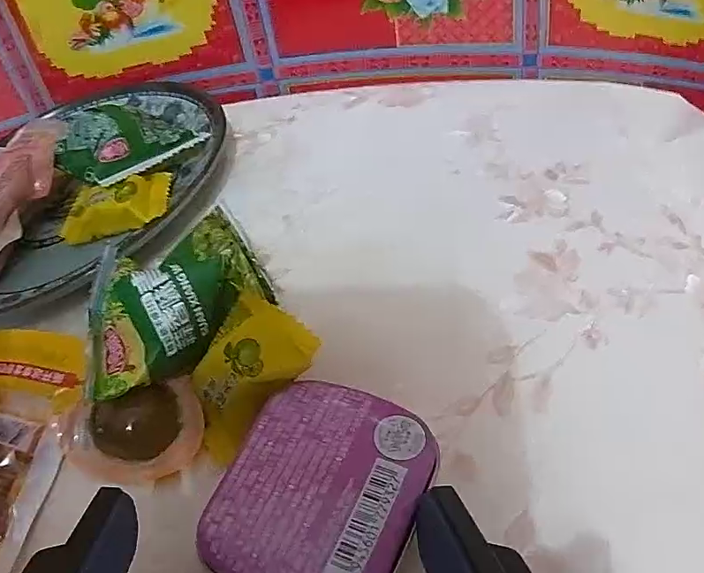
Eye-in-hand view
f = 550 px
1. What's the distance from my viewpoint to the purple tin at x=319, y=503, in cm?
11.6 cm
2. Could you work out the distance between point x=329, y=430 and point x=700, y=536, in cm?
10.5 cm
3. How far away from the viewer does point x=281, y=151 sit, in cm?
24.0 cm
